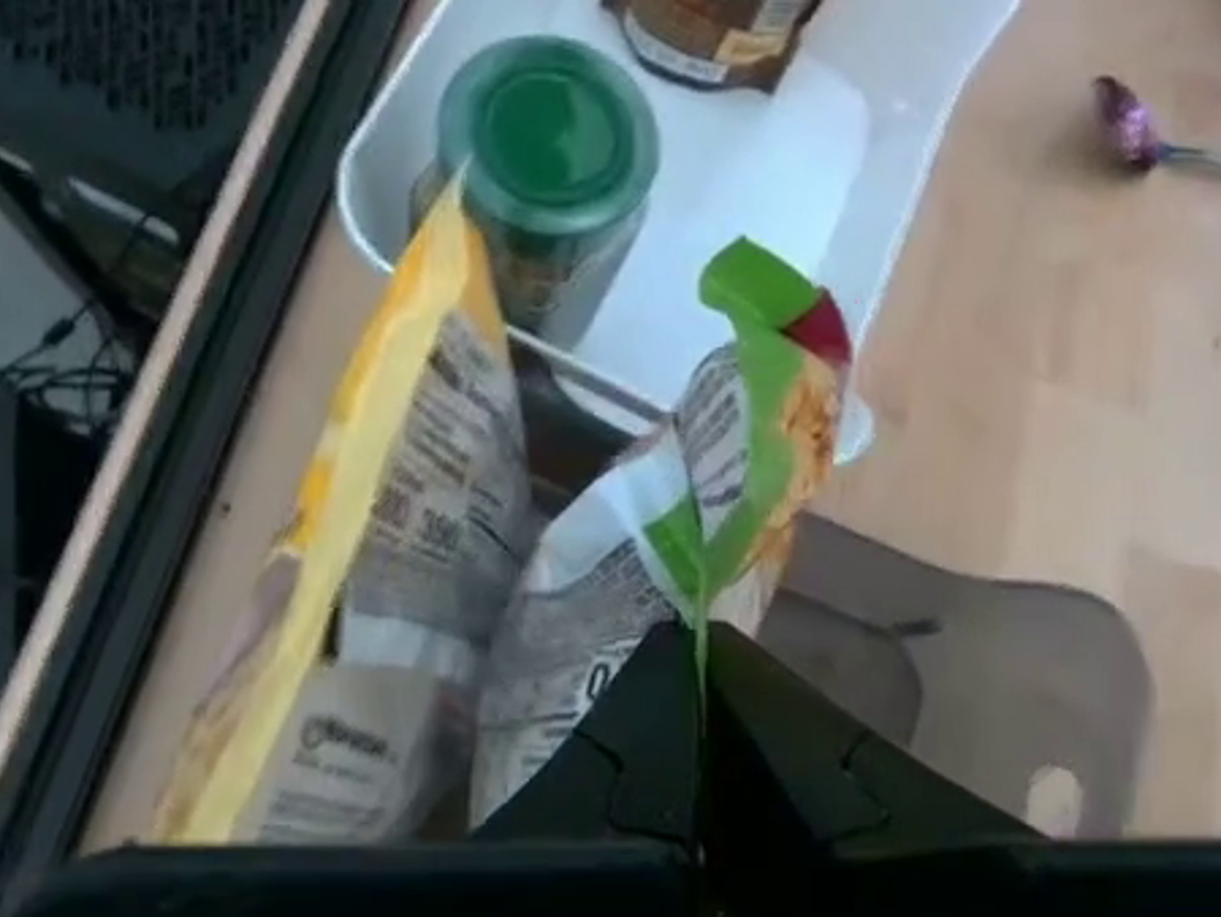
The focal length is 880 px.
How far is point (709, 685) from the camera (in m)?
0.087
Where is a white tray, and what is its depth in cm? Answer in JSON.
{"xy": [796, 164], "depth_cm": 31.3}
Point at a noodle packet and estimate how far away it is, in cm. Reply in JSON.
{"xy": [663, 546], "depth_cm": 11.0}
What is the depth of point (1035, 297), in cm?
32.9
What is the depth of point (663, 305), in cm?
29.2
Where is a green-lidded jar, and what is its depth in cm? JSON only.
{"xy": [549, 131], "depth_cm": 17.4}
